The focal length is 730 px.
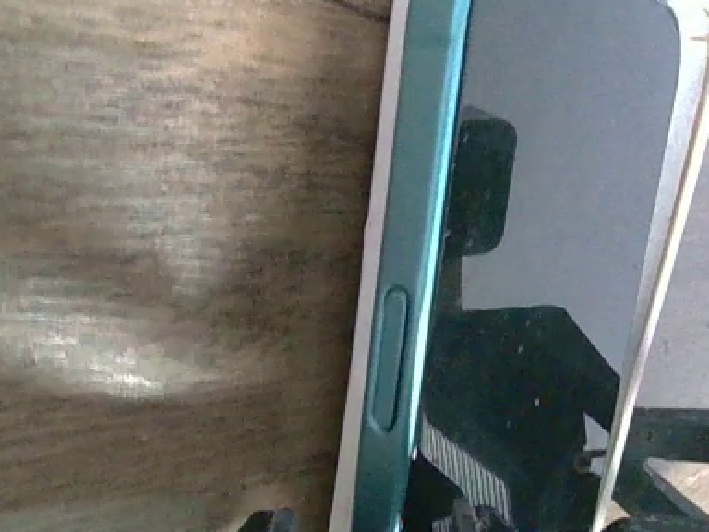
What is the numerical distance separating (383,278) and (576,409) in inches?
2.20

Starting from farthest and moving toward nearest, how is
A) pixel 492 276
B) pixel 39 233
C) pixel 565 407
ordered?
pixel 565 407 > pixel 492 276 > pixel 39 233

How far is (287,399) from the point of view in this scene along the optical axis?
0.337ft

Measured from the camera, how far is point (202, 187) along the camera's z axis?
8.5cm

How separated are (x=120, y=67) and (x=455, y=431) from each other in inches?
2.44

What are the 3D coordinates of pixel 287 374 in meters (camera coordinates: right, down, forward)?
(-0.009, 0.015, 0.101)

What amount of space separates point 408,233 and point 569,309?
0.041 m

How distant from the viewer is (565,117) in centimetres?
10.3

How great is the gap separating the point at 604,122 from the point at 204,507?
81 mm

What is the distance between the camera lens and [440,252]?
89 mm

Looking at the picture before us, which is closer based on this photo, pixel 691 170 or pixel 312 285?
pixel 312 285

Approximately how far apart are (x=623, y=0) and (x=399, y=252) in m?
0.054

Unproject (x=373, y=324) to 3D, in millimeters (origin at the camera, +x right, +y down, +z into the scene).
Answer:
(2, 7, 92)

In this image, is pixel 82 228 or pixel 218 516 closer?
pixel 82 228

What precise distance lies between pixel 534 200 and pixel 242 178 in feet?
0.136

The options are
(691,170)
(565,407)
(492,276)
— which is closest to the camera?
(492,276)

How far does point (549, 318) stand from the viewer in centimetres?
11.3

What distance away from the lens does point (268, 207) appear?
0.092m

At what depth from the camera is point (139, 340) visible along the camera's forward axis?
8.5 centimetres

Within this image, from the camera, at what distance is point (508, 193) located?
3.85 inches

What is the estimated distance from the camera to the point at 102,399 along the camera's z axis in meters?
0.084

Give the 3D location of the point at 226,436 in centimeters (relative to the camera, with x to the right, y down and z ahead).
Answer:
(-1.7, 2.3, 9.7)
